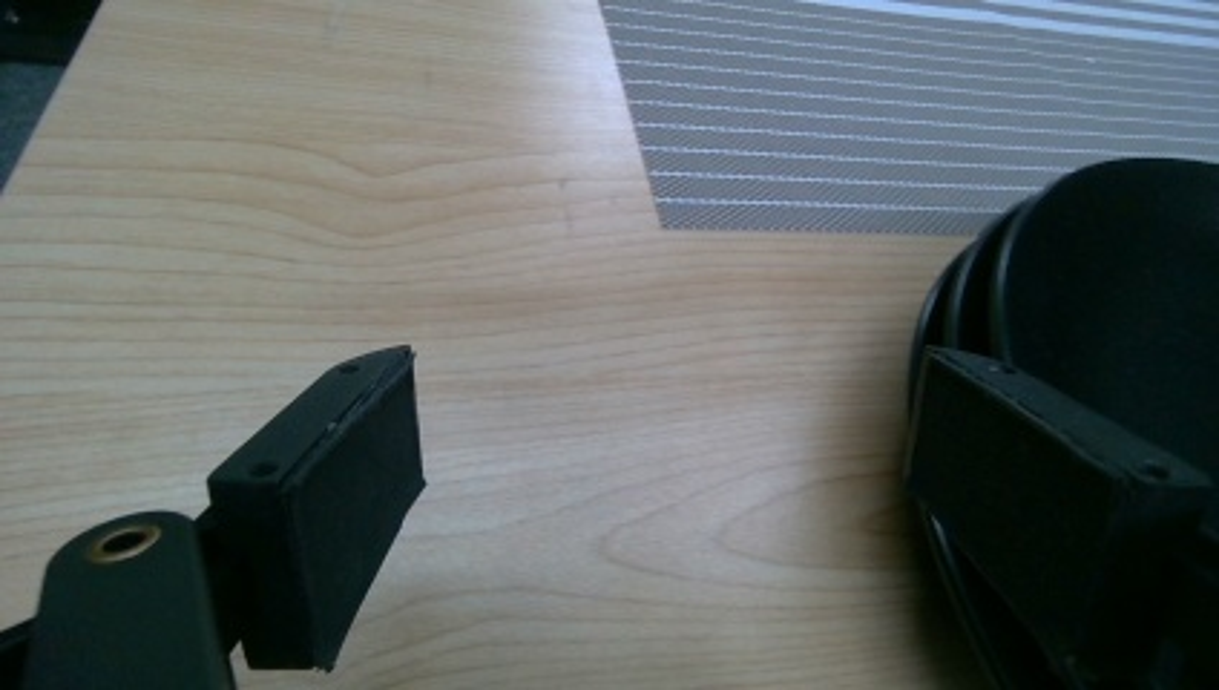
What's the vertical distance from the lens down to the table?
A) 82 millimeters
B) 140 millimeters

B

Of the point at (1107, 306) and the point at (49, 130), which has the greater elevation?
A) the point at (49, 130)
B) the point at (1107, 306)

B

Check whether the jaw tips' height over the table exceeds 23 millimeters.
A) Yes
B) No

A

